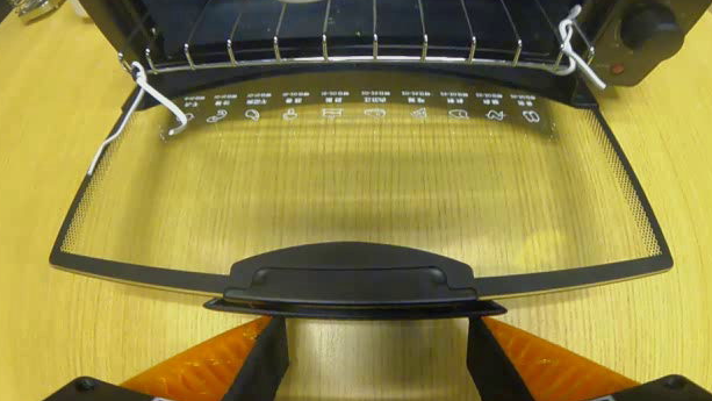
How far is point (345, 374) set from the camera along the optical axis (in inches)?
5.62

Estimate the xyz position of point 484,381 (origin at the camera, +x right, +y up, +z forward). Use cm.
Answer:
(4.5, -7.8, 11.6)

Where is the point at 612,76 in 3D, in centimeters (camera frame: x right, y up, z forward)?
(15.5, 8.3, 17.5)

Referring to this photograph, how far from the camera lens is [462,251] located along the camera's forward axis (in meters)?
0.149

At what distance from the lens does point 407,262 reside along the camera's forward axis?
0.126m

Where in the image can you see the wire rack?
(350, 28)

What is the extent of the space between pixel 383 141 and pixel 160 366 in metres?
0.146

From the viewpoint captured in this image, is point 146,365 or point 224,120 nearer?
point 146,365

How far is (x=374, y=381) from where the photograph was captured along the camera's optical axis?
14.1 centimetres

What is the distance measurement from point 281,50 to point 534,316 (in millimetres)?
187

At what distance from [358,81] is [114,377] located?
22.4 cm

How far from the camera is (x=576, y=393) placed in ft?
0.255

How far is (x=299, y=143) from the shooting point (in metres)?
0.178

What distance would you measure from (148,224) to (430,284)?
13.2cm

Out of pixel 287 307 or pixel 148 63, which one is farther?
pixel 148 63

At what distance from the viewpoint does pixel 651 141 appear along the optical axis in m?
0.175

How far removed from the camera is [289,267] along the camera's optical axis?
126 mm
